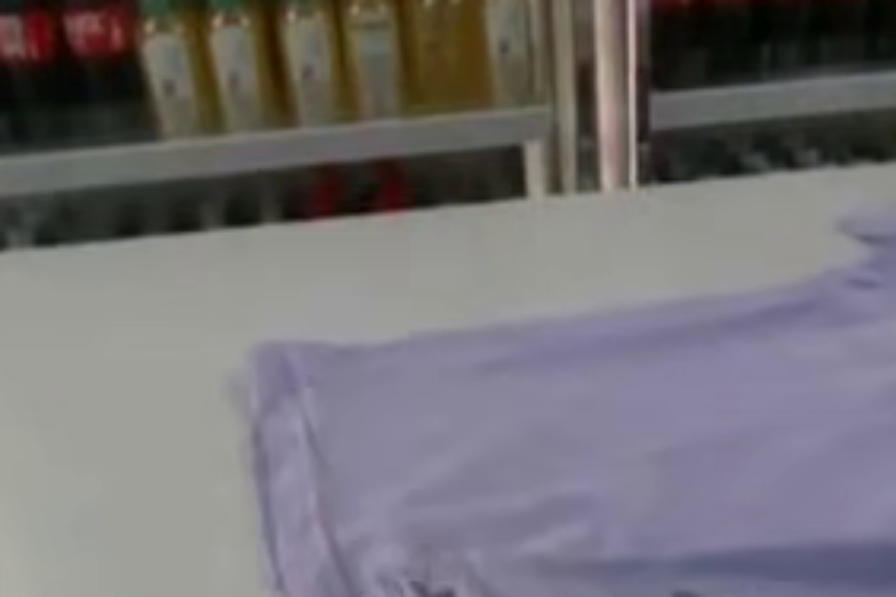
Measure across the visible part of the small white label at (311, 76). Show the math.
Real size ≈ 11.5 cm
Endpoints: (304, 16), (317, 126)
Apparent size = √((317 − 304)² + (126 − 16)²) = 111 px
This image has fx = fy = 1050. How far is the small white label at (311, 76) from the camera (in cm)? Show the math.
Depth = focal length × real size / apparent size = 1050 × 11.5 / 111 = 108.8 cm
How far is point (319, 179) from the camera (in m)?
1.33
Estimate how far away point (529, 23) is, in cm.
114.0
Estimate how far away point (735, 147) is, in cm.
142.6
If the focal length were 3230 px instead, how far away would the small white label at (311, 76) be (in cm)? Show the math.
Depth = focal length × real size / apparent size = 3230 × 11.5 / 111 = 334.6 cm
